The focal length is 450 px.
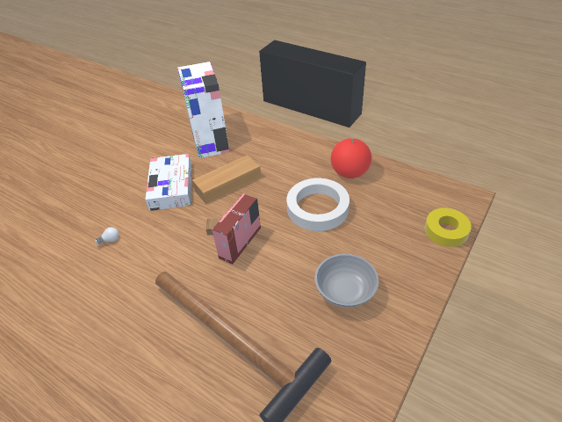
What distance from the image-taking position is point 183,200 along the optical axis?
0.815 metres

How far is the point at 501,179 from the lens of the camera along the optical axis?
5.718 feet

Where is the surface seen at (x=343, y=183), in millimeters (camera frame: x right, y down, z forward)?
(118, -52, 850)

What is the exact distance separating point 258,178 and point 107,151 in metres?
0.341

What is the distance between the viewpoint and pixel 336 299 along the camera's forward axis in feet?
2.184

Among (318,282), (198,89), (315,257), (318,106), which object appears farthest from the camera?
(318,106)

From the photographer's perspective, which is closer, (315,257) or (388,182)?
(315,257)

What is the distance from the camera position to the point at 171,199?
0.809 metres

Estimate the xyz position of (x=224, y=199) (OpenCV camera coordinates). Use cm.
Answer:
(-10.5, -2.2, 83.6)

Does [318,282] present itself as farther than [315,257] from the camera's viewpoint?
No

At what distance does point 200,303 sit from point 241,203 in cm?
17.0

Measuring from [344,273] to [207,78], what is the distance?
1.431ft

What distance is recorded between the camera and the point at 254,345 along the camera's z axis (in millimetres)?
598

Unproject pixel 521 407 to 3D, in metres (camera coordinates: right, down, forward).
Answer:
(0.608, 0.497, 1.147)

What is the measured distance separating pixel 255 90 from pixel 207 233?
165.6cm

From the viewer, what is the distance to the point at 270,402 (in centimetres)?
54.9

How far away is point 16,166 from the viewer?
93.6 centimetres

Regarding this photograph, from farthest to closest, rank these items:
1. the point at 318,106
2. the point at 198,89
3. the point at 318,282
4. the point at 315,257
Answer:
1. the point at 318,106
2. the point at 198,89
3. the point at 315,257
4. the point at 318,282

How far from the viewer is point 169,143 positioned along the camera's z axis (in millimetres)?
965

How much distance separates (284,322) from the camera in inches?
25.53

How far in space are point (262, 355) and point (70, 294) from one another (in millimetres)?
328

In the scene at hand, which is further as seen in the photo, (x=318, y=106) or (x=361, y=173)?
(x=318, y=106)

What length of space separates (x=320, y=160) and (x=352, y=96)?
111.3 centimetres
